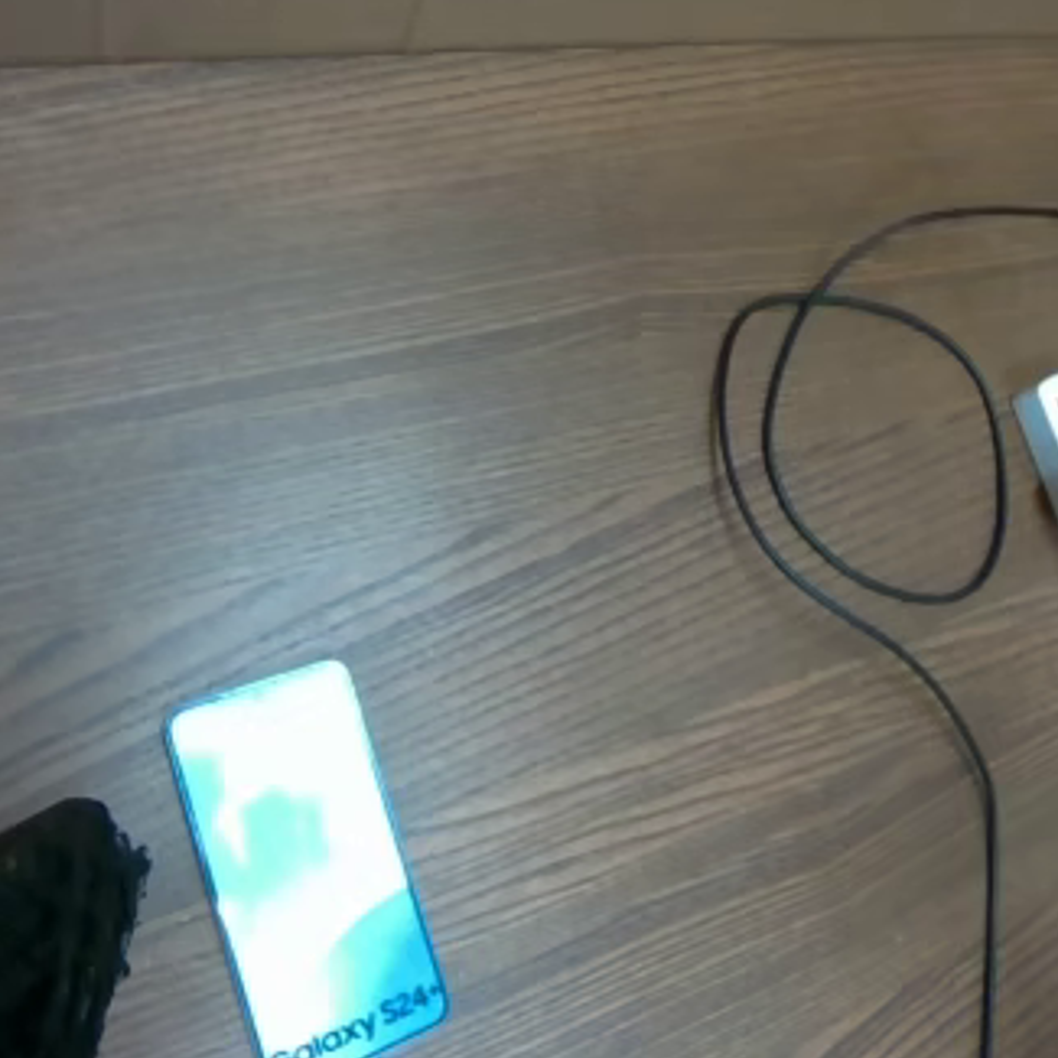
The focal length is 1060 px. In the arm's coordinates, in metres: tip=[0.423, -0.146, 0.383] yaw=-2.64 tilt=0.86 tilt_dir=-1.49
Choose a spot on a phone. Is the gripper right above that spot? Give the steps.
Phone: pixel (333, 961)
Where the gripper would land: (235, 825)
Gap right in the picture ≈ 0.044 m
Gap up in the picture ≈ -0.053 m
Picture right, in the arm's axes = (cos(yaw), sin(yaw)) = (cos(-2.64), sin(-2.64)) = (-0.877, -0.481)
Picture up, in the arm's axes = (-sin(yaw), cos(yaw)) = (0.481, -0.877)
Move = gap right · picture right + gap up · picture up = 0.044 · (-0.877, -0.481) + (-0.053) · (0.481, -0.877) = (-0.064, 0.025) m
Goal = tip + move = (0.423, -0.146) + (-0.064, 0.025) = (0.359, -0.121) m
Distance to move = √((-0.064)² + 0.025²) = 0.069 m
Lined up (within 0.02 m)? 0.069 ≥ 0.02, so no
